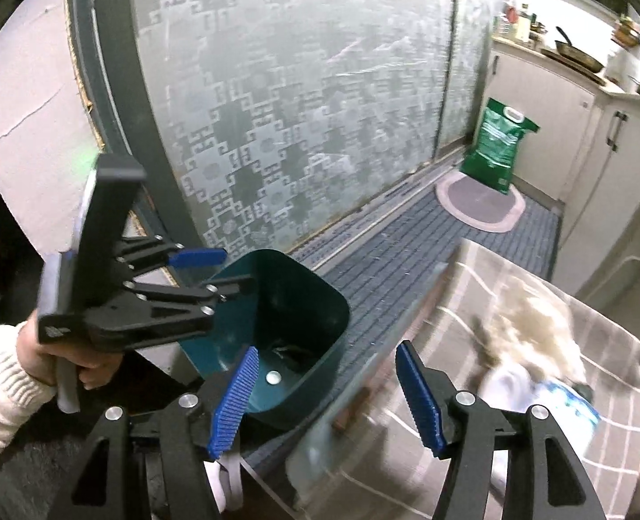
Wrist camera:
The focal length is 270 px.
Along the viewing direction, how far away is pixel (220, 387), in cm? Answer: Depth: 8.4cm.
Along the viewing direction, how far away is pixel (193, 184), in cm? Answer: Depth: 37.9cm.
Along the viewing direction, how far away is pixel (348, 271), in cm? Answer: Depth: 77.9cm.
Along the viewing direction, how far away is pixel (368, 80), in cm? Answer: Depth: 50.1cm.
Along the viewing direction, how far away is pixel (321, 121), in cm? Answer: Depth: 48.9cm.
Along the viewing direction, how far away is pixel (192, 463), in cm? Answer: Depth: 4.8cm.
